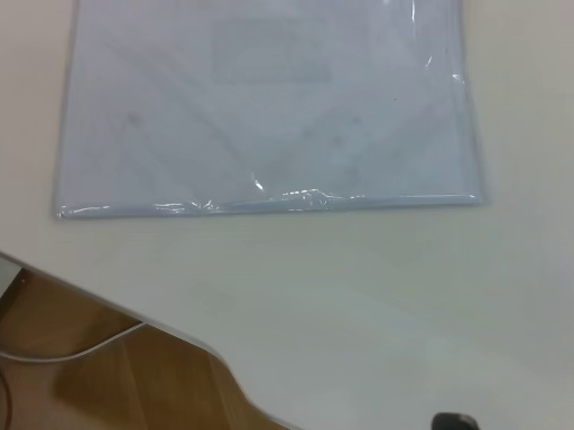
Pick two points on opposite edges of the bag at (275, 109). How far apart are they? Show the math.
Real size ≈ 31.8 cm
Edges: (63, 109), (471, 109)
Size in the image = 471 - 63 = 408 px
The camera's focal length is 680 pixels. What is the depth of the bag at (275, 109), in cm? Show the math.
Depth = focal length · real size / size in the image = 680 · 31.8 / 408 = 53.0 cm
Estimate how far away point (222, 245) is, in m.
0.492
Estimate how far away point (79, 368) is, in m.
1.334
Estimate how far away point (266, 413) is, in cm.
44.7
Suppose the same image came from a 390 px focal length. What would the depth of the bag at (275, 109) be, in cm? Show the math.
Depth = focal length · real size / size in the image = 390 · 31.8 / 408 = 30.4 cm
